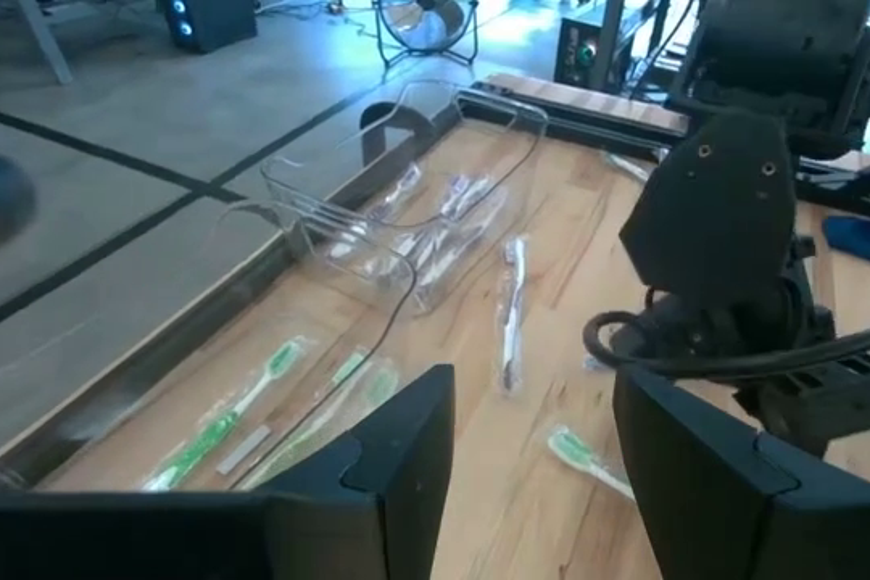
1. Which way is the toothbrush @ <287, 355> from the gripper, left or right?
Easy: left.
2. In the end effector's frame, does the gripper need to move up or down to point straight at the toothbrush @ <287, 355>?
You'd move down.
